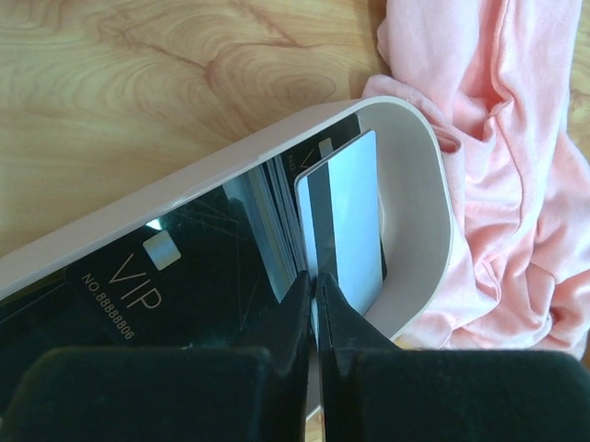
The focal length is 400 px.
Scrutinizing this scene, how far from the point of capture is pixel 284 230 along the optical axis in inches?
6.10

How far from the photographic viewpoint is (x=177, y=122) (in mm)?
150

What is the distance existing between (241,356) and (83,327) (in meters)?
0.105

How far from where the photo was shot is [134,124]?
14.2 cm

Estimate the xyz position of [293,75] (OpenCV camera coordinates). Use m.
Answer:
(0.000, -0.063, 0.173)

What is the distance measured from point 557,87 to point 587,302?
156 millimetres

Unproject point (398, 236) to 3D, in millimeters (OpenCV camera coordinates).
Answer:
(52, 8, 195)

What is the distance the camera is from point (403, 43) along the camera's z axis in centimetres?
17.8

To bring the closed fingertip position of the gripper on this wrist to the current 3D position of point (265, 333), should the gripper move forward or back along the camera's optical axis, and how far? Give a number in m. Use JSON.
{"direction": "back", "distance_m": 0.063}

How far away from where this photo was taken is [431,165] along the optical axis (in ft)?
0.550

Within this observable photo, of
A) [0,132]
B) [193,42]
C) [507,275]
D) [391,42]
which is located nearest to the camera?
[0,132]

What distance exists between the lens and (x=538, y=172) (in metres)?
0.208

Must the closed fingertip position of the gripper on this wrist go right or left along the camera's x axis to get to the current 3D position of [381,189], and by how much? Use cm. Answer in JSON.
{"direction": "right", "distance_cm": 3.4}

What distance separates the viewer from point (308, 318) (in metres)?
0.097

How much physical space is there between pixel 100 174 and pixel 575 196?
0.276 meters

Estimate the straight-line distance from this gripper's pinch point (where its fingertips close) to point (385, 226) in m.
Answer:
0.063

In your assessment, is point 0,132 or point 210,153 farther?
point 210,153

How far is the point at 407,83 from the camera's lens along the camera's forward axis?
0.186m

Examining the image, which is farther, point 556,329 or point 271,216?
point 556,329

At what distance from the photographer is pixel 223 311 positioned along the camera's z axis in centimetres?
14.4

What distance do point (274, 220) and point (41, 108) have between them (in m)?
0.082

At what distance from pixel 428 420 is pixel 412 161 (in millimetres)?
155

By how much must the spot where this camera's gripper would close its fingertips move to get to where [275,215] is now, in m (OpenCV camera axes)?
(-0.016, -0.022, 0.002)

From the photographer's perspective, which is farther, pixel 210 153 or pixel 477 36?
pixel 477 36

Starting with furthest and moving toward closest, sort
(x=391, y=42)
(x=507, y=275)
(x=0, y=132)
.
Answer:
(x=507, y=275) > (x=391, y=42) > (x=0, y=132)

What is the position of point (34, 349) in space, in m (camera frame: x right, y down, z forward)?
(-0.072, 0.036, 0.113)

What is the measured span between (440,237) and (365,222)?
3.9cm
